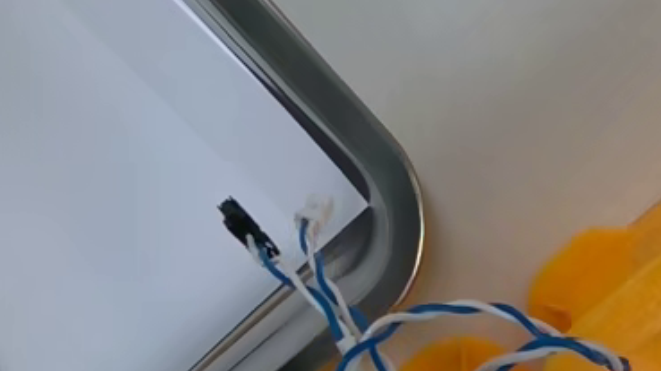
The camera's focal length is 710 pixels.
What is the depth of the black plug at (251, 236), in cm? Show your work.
Actual size ≈ 2.3 cm
Edge pixels: (222, 204), (270, 257)
Size in the image = √((270 - 222)² + (257 - 204)²) = 72 px
Depth = focal length · actual size / size in the image = 710 · 2.3 / 72 = 22.7 cm
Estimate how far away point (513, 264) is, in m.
0.239
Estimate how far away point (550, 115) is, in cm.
22.3
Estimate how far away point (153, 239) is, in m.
0.229
